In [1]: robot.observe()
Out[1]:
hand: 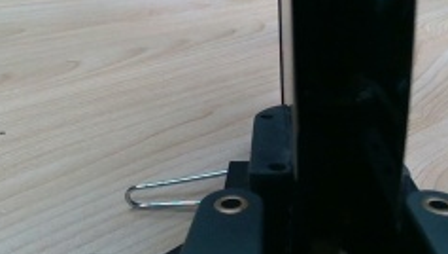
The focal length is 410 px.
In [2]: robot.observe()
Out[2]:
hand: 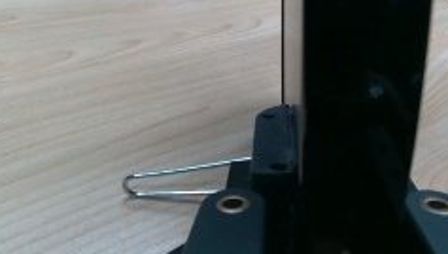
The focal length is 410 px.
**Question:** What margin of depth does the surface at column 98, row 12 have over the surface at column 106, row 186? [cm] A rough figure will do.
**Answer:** The surface at column 98, row 12 is 14 cm farther back.

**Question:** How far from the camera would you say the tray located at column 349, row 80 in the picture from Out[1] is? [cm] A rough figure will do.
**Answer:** Around 5 cm.

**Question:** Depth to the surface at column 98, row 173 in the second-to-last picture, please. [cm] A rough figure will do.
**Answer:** Approximately 21 cm.

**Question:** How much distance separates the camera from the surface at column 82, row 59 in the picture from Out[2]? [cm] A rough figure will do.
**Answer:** 28 cm from the camera.

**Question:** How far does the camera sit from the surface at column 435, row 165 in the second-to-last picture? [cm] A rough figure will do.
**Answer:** Roughly 24 cm from the viewpoint.

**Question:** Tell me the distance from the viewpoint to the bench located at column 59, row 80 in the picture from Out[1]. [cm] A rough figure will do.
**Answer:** Around 27 cm.

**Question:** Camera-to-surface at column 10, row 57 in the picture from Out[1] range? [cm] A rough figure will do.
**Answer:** It's roughly 29 cm from the lens.

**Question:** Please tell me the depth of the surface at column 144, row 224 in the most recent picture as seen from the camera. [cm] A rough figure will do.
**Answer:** I'd estimate 18 cm.

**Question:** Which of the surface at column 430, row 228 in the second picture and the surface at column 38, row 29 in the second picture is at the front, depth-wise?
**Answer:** That's the surface at column 430, row 228 in the second picture.

